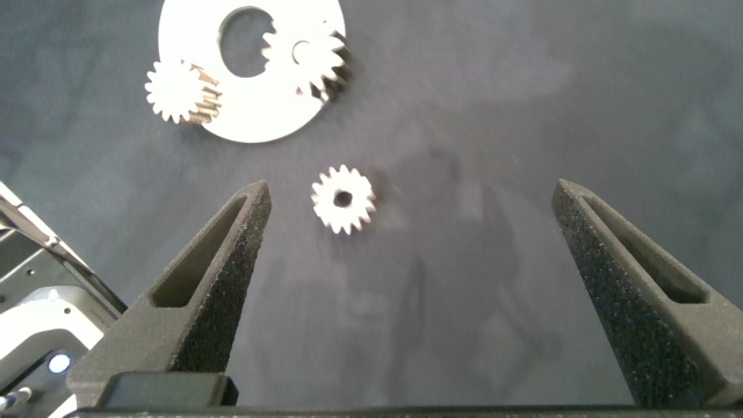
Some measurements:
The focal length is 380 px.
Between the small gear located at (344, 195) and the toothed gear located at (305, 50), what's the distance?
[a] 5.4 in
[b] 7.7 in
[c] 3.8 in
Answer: c
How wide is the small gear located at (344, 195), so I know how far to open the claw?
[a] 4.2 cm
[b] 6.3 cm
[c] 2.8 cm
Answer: a
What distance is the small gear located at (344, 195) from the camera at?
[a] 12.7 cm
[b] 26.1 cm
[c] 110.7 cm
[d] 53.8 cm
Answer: b
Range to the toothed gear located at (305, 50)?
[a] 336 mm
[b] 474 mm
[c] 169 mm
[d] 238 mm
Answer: d
